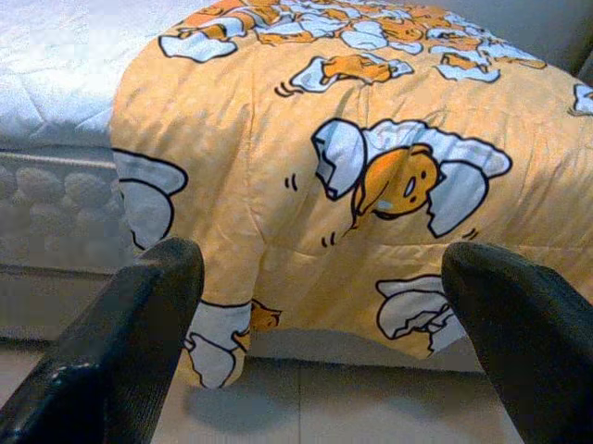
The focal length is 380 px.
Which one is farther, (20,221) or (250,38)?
(250,38)

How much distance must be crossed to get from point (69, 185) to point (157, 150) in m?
0.154

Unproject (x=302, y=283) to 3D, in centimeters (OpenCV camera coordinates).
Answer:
(1.1, 9.7, 56.4)

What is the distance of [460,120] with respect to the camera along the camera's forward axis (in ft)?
1.804

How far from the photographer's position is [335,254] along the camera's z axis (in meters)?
0.550

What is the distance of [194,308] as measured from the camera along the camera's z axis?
9.9cm

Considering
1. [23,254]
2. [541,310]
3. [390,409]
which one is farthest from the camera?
[390,409]

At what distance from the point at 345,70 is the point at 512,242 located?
367 millimetres

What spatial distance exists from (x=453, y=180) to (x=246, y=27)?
51.6 cm

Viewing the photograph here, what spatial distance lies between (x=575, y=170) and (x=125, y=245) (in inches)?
27.33

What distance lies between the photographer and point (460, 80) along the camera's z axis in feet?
2.096

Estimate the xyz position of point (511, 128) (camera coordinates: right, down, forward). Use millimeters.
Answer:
(327, -138, 564)

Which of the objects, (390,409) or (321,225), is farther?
(390,409)

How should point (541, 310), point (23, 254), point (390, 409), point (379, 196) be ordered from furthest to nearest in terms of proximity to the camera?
point (390, 409) > point (23, 254) > point (379, 196) > point (541, 310)

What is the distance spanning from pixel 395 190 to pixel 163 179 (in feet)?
1.050

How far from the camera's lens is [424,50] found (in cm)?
75.0

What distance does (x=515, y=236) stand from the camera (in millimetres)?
562

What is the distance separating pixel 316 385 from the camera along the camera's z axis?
2.742ft

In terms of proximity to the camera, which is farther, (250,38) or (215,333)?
(250,38)

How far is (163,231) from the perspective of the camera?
552 mm

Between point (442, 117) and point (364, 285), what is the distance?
0.911ft

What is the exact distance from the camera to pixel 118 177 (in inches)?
21.01

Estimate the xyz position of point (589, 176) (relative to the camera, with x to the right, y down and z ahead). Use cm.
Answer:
(43.3, -6.3, 54.9)
